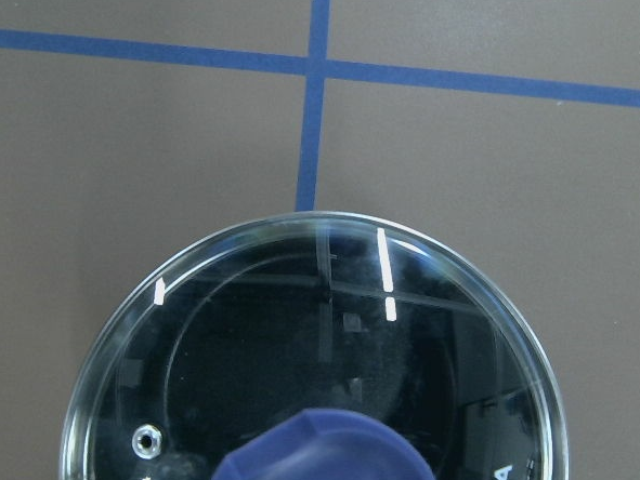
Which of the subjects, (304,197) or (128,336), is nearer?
(128,336)

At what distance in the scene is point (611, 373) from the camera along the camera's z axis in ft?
0.882

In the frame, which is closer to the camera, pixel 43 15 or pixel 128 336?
pixel 128 336

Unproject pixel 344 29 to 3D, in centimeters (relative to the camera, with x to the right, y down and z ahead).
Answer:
(1.4, -11.4, 27.4)

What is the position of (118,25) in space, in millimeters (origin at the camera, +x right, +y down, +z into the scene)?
(-108, -115, 271)

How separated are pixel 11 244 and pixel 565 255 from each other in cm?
29.5

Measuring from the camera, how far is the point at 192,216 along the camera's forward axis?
0.876 feet

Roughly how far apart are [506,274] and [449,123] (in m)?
0.087

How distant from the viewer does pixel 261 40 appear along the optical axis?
0.273 metres

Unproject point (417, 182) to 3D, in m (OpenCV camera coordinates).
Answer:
(0.053, -0.031, 0.271)

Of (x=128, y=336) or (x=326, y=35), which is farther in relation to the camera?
(x=326, y=35)

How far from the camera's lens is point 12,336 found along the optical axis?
26.2 cm

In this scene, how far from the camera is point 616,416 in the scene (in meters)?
0.268

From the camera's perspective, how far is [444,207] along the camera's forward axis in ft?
0.888

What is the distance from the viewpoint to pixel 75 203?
266 mm

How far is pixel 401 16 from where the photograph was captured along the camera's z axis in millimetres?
275

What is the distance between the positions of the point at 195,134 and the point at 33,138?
0.279 feet

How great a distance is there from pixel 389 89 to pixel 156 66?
12.5 cm

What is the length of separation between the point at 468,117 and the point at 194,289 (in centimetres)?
17.1

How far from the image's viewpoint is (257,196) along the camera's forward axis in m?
0.268

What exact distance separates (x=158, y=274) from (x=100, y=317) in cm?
7.3
